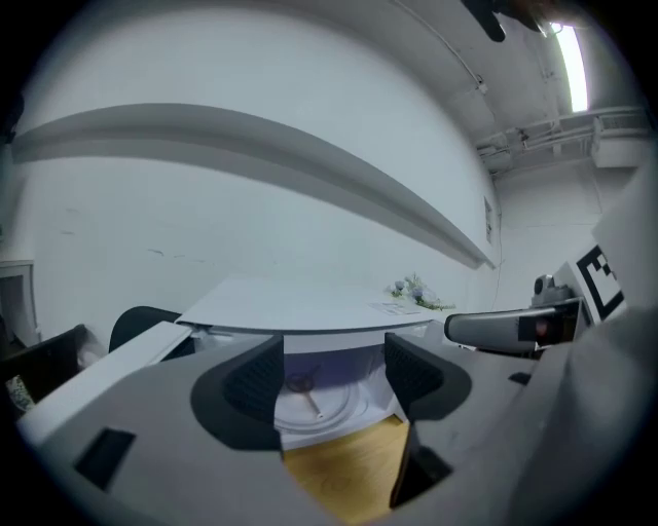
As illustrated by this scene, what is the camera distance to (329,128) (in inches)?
18.64

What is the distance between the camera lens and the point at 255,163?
51.9 cm

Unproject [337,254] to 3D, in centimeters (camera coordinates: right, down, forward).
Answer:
(3.2, -3.0, 68.7)

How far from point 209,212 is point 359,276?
690 millimetres

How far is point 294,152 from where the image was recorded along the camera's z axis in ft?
1.82

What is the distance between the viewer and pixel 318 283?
65.3 cm

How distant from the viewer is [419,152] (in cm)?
71.4

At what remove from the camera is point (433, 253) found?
3.389 ft

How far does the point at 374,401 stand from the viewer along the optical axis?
0.837 ft

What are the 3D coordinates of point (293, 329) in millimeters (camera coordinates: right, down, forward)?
(-35, 65, 139)

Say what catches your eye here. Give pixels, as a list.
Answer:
- clear round turntable plate (314, 404)

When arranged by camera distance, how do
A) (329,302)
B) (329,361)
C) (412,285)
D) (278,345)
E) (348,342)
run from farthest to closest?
(412,285) → (329,361) → (329,302) → (348,342) → (278,345)

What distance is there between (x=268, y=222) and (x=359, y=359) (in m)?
0.54

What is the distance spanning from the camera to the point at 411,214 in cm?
89.8

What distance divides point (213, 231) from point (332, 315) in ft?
1.76

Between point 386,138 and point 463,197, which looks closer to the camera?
point 386,138

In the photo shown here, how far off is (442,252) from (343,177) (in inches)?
39.29

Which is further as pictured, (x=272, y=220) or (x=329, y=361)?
(x=272, y=220)
